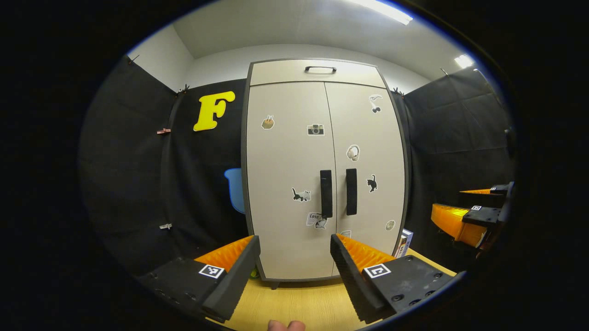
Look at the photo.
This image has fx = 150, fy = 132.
Pixel [359, 147] or pixel [242, 203], farther from camera? pixel [242, 203]
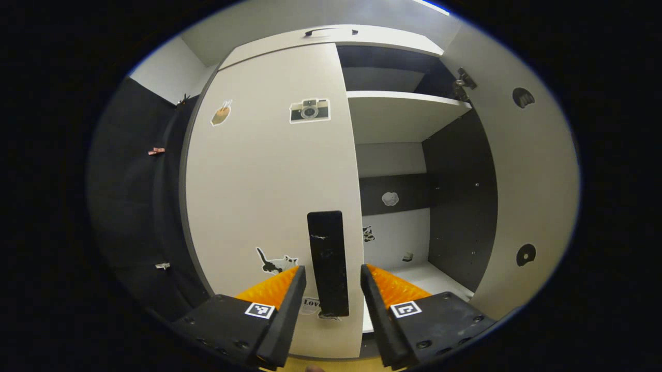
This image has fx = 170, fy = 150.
The black handle at [327, 260] or the shoe cabinet at [269, 170], farther from camera? the shoe cabinet
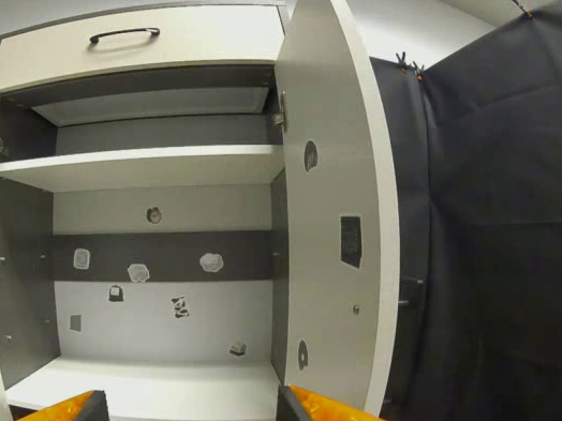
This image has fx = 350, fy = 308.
Pixel [343, 228] or the grey shoe cabinet at [142, 167], farther from camera? the grey shoe cabinet at [142, 167]
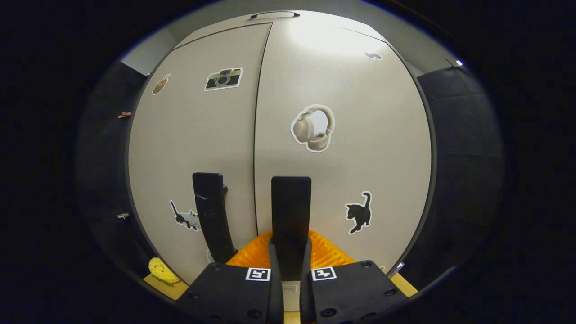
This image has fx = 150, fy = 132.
Pixel [306, 231] or pixel [372, 188], farther from camera? pixel [372, 188]
